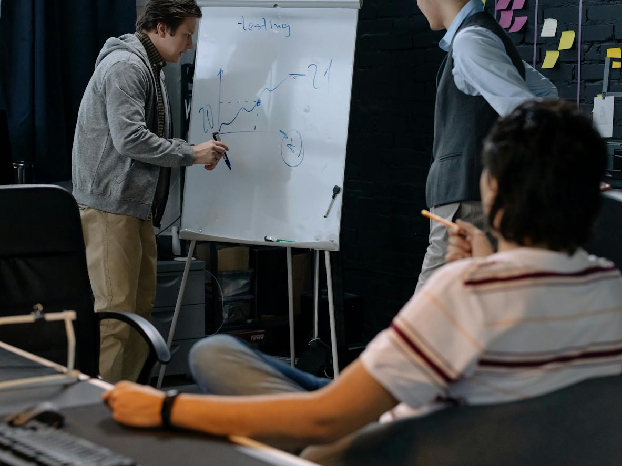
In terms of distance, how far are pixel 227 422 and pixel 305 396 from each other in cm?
12

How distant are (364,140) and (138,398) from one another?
352 cm

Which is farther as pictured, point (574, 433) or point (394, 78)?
point (394, 78)

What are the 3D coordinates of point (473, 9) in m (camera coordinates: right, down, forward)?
(0.49, -0.67, 3.09)

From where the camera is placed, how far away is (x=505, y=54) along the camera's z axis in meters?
2.98

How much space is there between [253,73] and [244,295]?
1.11 meters

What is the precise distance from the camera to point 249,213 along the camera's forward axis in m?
4.12

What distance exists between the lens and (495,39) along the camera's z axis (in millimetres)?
2997

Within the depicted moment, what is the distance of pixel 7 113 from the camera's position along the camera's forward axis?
4.37m

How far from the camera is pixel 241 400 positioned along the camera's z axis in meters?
1.48

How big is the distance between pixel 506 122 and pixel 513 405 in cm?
40

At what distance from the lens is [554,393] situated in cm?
140

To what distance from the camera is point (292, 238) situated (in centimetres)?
405

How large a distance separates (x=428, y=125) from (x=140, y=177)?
141cm

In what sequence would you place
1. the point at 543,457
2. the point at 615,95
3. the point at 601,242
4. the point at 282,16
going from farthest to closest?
1. the point at 282,16
2. the point at 615,95
3. the point at 601,242
4. the point at 543,457

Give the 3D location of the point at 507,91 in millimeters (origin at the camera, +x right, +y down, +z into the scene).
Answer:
(551, -396, 2881)

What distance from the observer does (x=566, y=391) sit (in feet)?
4.59

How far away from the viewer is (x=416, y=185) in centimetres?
465

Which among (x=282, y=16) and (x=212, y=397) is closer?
(x=212, y=397)

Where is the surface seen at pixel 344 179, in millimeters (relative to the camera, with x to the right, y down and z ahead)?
(135, -218, 4186)

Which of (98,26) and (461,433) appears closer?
(461,433)

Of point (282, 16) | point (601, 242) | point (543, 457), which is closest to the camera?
point (543, 457)

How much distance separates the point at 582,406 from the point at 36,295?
1.66 metres
